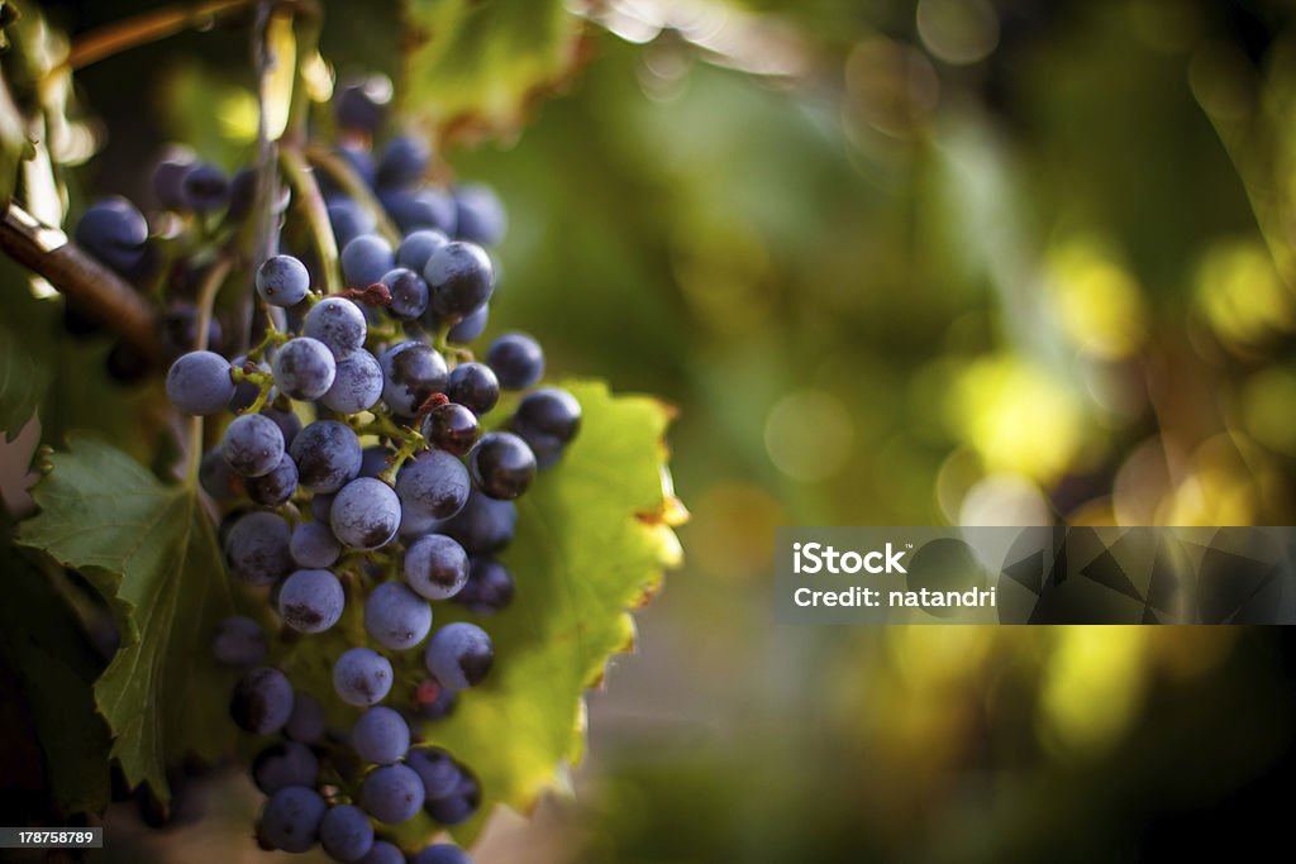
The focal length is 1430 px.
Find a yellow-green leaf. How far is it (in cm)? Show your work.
Pixel: (565, 598)
Opposite edges: (468, 840), (643, 396)
Apparent size = √((643 − 468)² + (840 − 396)²) = 477 px
Actual size ≈ 9.8 cm
Depth = focal length × actual size ÷ apparent size = 1430 × 9.8 ÷ 477 = 29.4 cm
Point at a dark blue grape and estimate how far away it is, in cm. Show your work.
Pixel: (460, 280)
Opposite edges: (448, 320), (467, 244)
Apparent size = √((467 − 448)² + (320 − 244)²) = 78 px
Actual size ≈ 1.4 cm
Depth = focal length × actual size ÷ apparent size = 1430 × 1.4 ÷ 78 = 25.7 cm
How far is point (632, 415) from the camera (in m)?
0.30
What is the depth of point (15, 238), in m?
0.27
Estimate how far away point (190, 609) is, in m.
0.28
